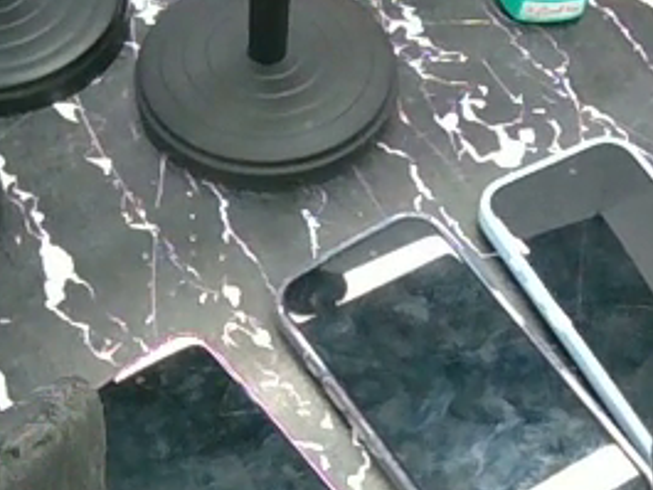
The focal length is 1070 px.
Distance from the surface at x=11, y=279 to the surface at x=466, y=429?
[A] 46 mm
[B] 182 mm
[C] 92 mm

B

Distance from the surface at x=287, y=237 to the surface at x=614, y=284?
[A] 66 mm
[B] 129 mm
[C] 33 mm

B

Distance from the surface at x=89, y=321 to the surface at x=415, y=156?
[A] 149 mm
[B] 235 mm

A

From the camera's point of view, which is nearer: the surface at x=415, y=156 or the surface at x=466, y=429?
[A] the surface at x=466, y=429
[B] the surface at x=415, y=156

A

